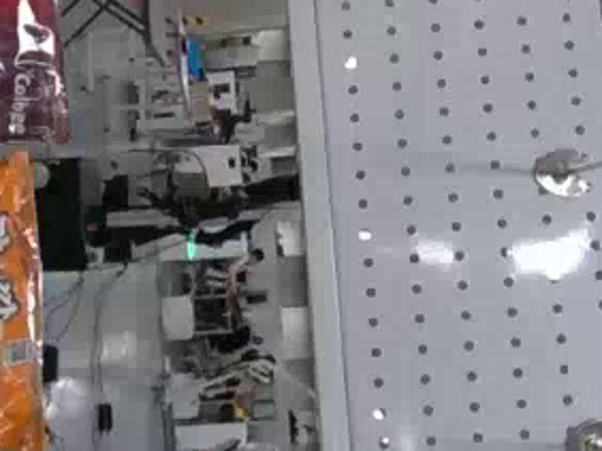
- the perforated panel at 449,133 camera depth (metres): 0.482
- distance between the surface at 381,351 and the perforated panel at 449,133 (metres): 0.126
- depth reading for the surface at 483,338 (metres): 0.484
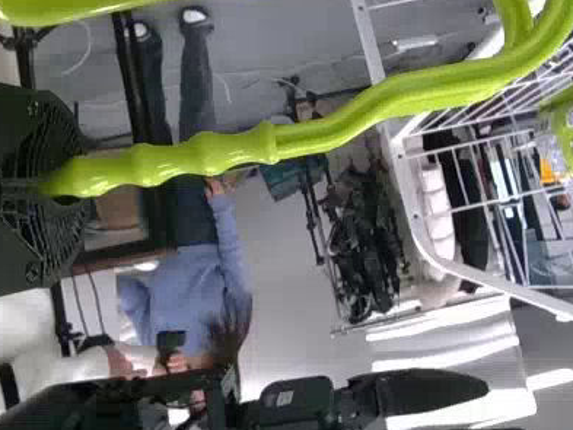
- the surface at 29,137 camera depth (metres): 0.167
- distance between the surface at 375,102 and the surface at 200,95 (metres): 2.085
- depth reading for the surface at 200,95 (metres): 2.170
